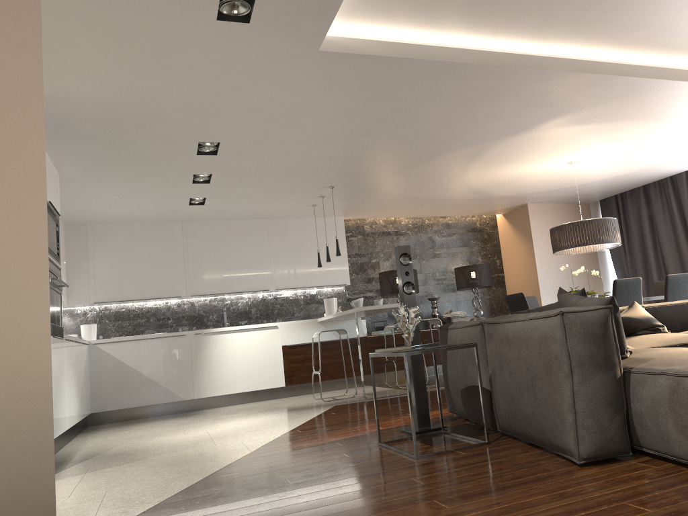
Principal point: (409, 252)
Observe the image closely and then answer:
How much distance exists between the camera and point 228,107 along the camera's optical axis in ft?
14.8

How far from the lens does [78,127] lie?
4560mm

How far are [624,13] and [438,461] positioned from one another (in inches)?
128

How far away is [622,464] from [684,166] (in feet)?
21.9

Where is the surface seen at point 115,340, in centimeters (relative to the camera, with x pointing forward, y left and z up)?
(716, 355, -107)

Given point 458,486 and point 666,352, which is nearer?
point 458,486

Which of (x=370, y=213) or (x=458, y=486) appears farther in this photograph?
(x=370, y=213)

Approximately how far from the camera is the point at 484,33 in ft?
13.7

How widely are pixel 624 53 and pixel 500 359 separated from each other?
9.60ft

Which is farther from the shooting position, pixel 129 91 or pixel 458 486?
pixel 129 91

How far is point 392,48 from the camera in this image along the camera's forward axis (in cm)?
398

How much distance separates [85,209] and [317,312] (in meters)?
3.38

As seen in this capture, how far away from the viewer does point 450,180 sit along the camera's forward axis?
7.45 metres

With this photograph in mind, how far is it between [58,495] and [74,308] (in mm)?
5091

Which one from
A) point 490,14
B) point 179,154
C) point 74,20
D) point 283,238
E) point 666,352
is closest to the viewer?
point 666,352

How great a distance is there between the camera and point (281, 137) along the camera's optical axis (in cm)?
526

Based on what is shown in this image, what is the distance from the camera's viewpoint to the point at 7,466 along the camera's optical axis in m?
1.78

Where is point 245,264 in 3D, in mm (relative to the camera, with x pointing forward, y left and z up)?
(8236, 2278, -171)

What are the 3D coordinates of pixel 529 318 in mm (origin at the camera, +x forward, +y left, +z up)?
(2981, -609, -336)

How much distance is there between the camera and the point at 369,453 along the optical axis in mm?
3416

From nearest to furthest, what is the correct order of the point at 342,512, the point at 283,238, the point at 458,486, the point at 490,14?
the point at 342,512 < the point at 458,486 < the point at 490,14 < the point at 283,238

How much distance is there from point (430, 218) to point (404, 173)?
3025mm

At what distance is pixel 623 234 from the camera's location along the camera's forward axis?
9.70 meters
